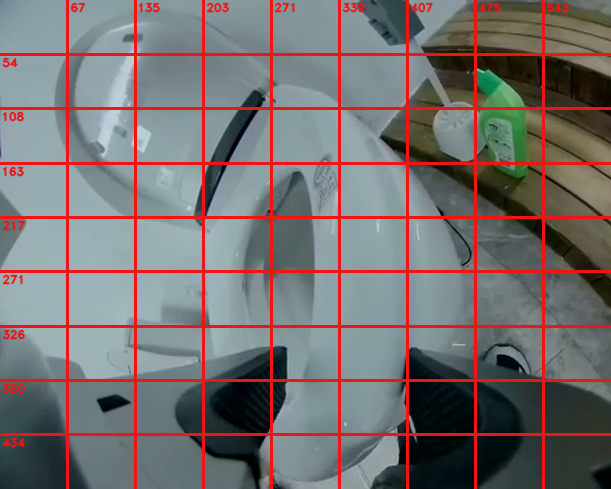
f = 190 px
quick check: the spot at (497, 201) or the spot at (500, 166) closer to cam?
the spot at (500, 166)
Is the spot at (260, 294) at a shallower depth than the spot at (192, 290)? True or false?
true
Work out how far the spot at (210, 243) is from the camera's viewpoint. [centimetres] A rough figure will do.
44 cm
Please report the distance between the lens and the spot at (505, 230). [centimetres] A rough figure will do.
31 cm
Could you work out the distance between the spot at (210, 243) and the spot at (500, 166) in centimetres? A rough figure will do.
65 cm
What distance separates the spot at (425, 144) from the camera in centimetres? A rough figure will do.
46 cm
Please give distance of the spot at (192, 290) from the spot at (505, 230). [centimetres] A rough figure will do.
114 cm
